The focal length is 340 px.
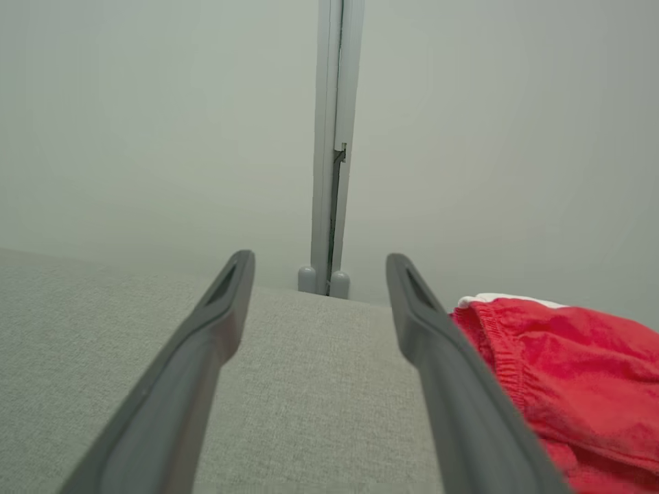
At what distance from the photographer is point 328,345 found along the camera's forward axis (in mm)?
324

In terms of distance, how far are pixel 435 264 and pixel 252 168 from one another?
1.293 feet

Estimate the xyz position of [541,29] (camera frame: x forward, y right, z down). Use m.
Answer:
(0.457, 0.297, -0.304)

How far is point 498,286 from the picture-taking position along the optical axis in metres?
0.637

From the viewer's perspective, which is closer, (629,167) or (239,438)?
(239,438)

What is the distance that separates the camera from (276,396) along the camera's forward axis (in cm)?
26.2

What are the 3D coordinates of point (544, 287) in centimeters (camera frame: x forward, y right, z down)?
(62.1, 39.7, 7.5)

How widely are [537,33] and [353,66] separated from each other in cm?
26.4

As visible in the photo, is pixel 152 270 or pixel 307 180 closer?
pixel 152 270

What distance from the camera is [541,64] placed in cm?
47.5

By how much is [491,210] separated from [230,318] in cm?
59.0

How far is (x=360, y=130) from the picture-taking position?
56.7 cm

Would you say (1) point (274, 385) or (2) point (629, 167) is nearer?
(1) point (274, 385)

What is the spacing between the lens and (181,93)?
0.599 m

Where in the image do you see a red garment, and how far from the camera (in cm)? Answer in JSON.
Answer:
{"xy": [579, 384], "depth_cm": 24.0}

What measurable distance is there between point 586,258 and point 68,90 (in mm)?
1028

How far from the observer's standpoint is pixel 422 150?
1.840 ft

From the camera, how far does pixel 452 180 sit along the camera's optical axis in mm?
572
